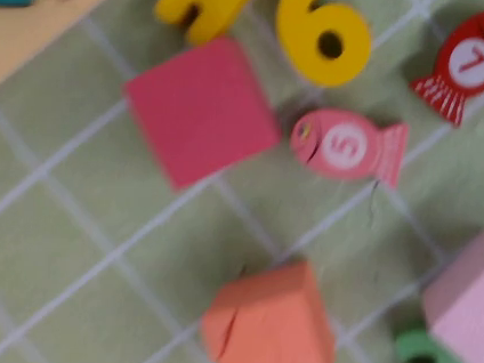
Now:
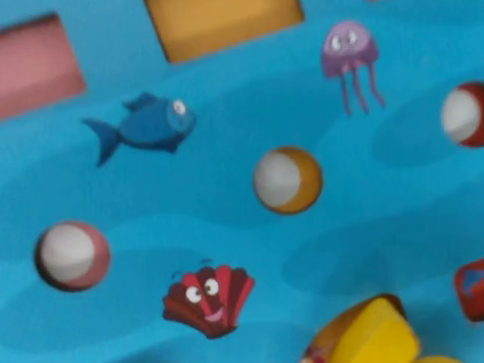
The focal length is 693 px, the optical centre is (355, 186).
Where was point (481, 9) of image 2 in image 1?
out of view
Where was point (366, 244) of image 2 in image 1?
out of view
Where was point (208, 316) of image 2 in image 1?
out of view
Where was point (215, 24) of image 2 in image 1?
out of view
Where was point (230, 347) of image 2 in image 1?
out of view
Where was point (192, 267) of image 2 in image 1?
out of view
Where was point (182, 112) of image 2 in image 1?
out of view
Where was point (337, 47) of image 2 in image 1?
out of view
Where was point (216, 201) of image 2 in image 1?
out of view
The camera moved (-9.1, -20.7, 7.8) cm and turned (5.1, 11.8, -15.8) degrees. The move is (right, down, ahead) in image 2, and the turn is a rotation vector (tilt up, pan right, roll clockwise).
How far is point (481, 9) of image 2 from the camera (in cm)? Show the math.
In image 1: out of view, so can't triangulate
Depth ≈ 12.6 cm
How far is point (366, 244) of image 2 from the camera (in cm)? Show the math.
In image 1: out of view, so can't triangulate
Depth ≈ 12.6 cm
